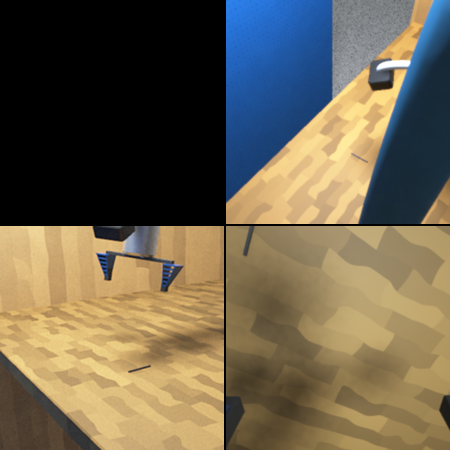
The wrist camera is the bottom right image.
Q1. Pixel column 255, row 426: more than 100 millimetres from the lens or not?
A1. yep

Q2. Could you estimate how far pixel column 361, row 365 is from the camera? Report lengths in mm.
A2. 222 millimetres

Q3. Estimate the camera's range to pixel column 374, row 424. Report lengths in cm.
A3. 25.2 centimetres

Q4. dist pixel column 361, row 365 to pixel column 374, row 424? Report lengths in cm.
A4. 8.7 centimetres

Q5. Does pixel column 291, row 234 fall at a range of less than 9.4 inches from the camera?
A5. yep

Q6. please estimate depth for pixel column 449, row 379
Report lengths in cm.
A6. 24.0 centimetres

